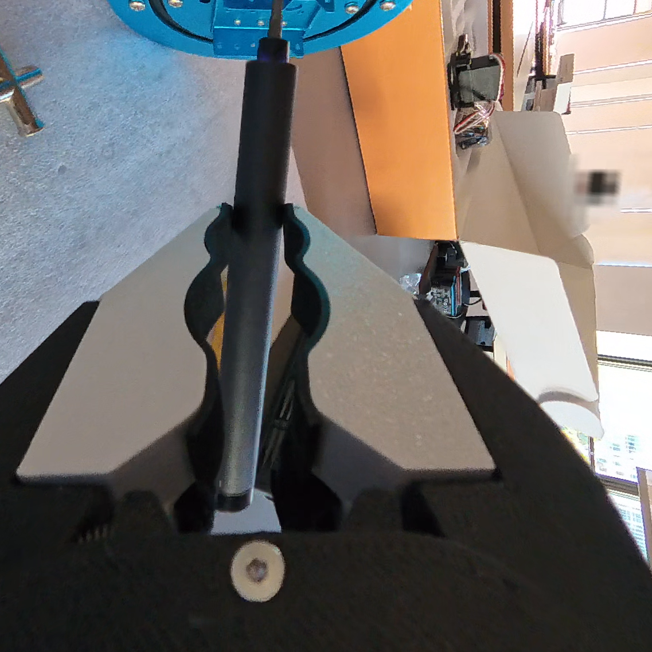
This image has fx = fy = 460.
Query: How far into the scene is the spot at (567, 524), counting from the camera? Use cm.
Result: 6.7 centimeters
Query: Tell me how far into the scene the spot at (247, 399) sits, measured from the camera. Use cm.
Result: 15.7 centimeters
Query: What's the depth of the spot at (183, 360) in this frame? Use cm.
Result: 8.1 centimeters
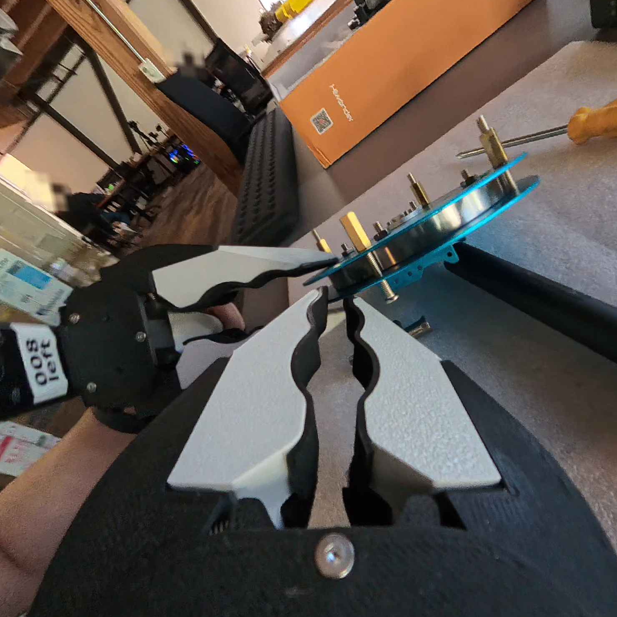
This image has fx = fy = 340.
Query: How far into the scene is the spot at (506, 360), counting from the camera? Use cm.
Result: 13.3 centimeters
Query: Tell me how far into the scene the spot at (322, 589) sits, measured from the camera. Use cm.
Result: 4.5 centimeters
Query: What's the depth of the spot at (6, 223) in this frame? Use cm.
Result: 266.0 centimeters
